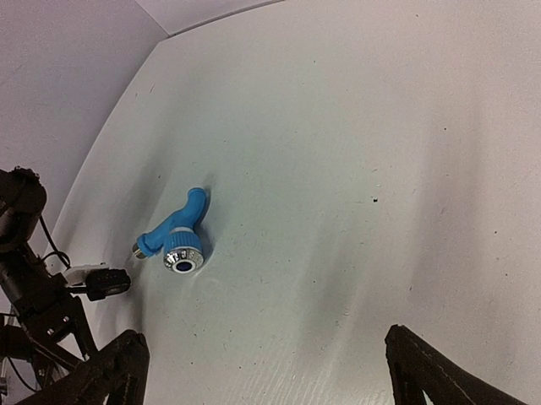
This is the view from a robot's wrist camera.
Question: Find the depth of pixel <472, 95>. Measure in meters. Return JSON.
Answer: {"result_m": 0.207}

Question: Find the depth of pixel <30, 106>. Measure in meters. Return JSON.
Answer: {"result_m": 0.467}

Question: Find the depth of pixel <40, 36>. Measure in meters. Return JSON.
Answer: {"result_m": 0.440}

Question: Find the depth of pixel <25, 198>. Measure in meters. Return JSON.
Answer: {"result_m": 0.210}

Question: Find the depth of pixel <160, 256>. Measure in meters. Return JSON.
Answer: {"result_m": 0.318}

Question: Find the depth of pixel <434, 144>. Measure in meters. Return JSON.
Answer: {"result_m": 0.212}

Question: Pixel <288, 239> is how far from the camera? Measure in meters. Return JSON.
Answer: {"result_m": 0.247}

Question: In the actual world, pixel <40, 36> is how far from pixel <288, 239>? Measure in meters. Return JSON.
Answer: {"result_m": 0.686}

